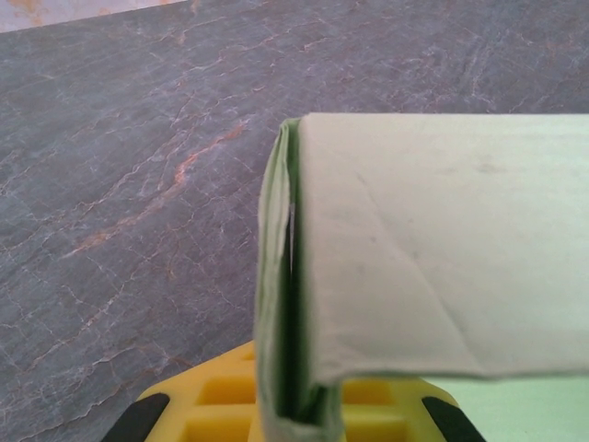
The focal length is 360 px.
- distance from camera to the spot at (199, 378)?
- The depth is 74mm.
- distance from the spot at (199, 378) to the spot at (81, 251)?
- The distance is about 208mm.
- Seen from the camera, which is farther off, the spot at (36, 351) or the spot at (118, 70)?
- The spot at (118, 70) sits farther back.
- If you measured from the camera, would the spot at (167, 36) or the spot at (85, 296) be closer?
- The nearer one is the spot at (85, 296).
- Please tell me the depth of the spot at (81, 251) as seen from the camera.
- Somewhere near 242mm.
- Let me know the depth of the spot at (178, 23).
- The spot at (178, 23) sits about 414mm away.
